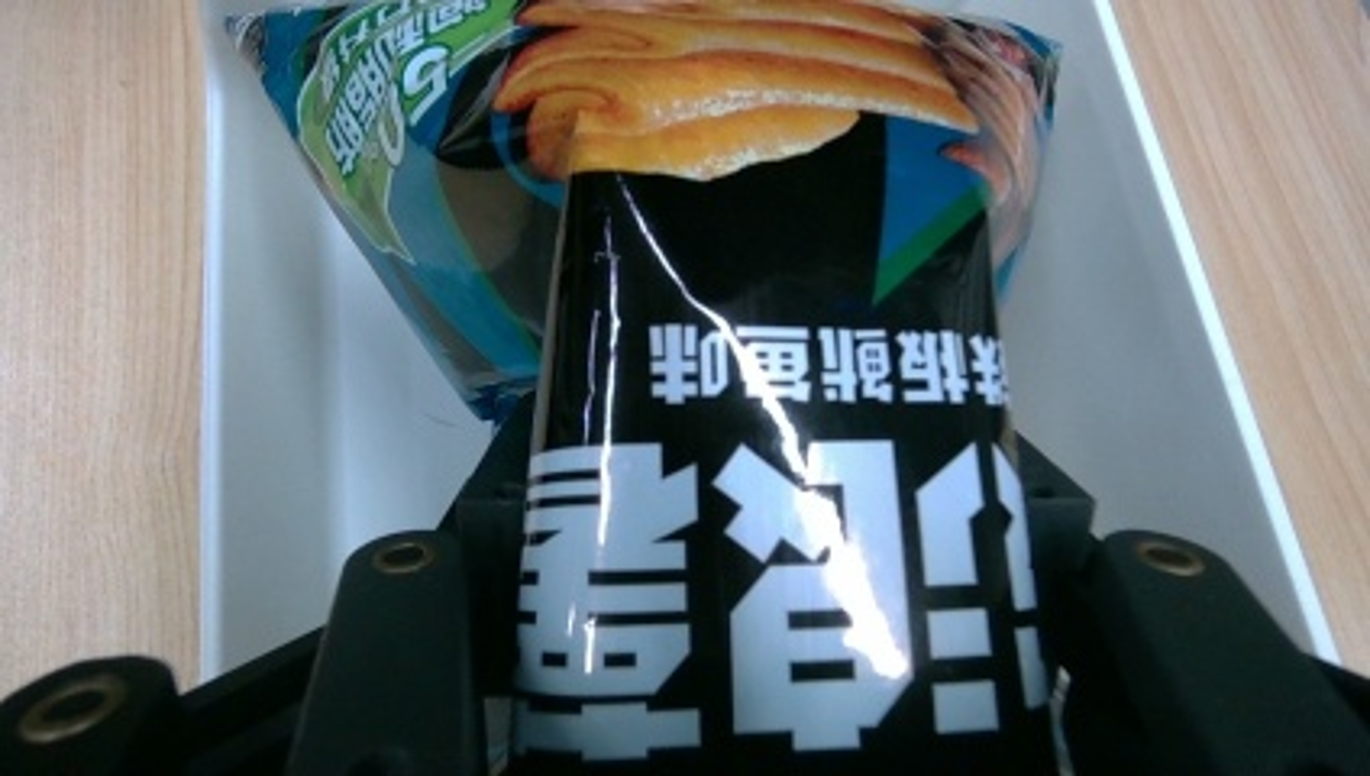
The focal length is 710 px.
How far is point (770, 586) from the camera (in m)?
0.062
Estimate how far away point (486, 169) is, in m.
0.075
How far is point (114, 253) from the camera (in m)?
0.175
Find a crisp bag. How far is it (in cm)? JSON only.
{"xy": [777, 596], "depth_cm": 6.2}
